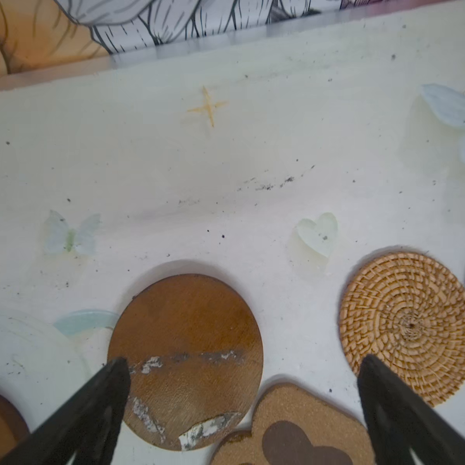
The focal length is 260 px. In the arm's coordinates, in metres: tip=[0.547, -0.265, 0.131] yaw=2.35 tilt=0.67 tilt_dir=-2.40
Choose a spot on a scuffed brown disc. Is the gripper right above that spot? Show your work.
Scuffed brown disc: at (189, 353)
Going straight down, the gripper lands at: (238, 328)
Offset right in the image ≈ -0.035 m
Offset up in the image ≈ -0.014 m
Image right, in the arm's axes = (cos(yaw), sin(yaw)) = (cos(2.35), sin(2.35)) = (-0.703, 0.711)
Image up, in the arm's axes = (-sin(yaw), cos(yaw)) = (-0.711, -0.703)
Move = offset right · image right + offset up · image up = -0.035 · (-0.703, 0.711) + (-0.014) · (-0.711, -0.703) = (0.035, -0.015) m
Target = tip + move = (0.547, -0.265) + (0.035, -0.015) = (0.582, -0.280) m
Distance to move = √(0.035² + (-0.015)²) = 0.038 m
Lined up (within 0.02 m)? 0.038 ≥ 0.02, so no
